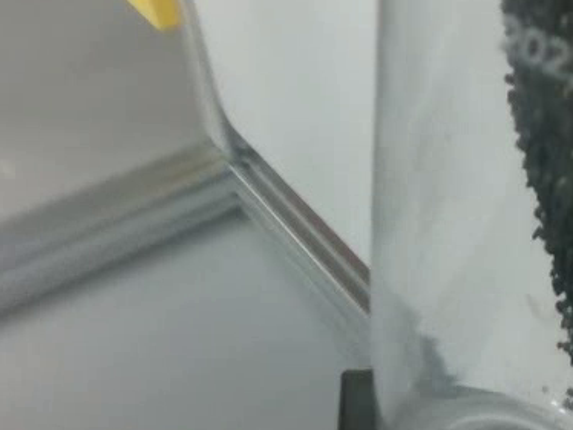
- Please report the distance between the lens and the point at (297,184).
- Roughly 0.678 metres
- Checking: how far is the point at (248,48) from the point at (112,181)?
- Roughly 0.325 metres
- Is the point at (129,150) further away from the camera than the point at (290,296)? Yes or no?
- Yes
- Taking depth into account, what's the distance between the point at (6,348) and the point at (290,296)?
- Roughly 0.253 metres
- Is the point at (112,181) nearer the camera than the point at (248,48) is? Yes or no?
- No
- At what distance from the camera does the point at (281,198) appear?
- Roughly 0.909 metres
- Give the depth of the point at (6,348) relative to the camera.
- Roughly 0.841 metres
